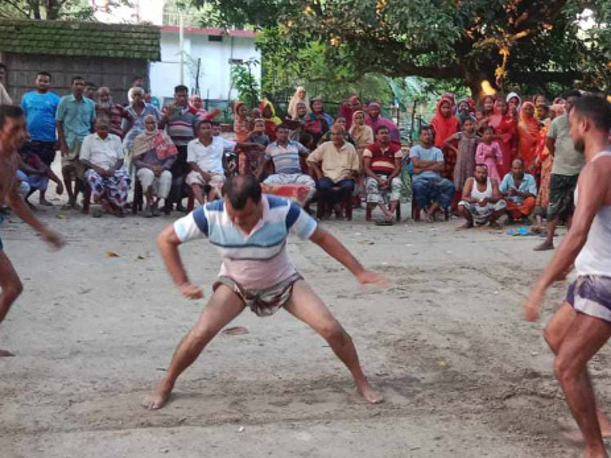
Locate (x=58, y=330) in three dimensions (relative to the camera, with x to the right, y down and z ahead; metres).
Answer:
(-1.79, 0.74, 6.93)

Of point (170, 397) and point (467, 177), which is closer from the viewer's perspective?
point (170, 397)

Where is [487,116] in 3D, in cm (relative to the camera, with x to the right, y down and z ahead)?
(260, -160, 1340)

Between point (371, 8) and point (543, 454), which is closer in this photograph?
point (543, 454)

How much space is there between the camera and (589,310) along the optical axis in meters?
4.27

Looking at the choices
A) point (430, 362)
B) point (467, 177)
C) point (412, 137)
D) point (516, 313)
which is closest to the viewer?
point (430, 362)

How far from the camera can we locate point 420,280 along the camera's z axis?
8.97 m

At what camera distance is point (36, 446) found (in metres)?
4.71

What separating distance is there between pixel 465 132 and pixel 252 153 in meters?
2.95

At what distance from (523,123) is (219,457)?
376 inches

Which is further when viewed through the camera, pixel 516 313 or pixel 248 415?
pixel 516 313

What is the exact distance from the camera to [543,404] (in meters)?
5.44

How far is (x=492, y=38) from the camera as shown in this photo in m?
15.3

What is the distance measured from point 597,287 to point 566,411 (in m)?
1.33

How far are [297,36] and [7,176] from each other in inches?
410

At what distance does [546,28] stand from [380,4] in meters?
3.29

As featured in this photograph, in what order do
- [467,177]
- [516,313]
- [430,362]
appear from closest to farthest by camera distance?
[430,362], [516,313], [467,177]

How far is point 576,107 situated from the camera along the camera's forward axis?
4.49 meters

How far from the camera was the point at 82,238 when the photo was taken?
11.0 m

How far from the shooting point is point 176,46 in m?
35.6

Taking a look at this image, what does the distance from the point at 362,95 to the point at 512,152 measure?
1243 cm

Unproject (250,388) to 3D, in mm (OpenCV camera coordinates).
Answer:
(-330, 955, 5665)

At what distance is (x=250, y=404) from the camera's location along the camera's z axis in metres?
5.37
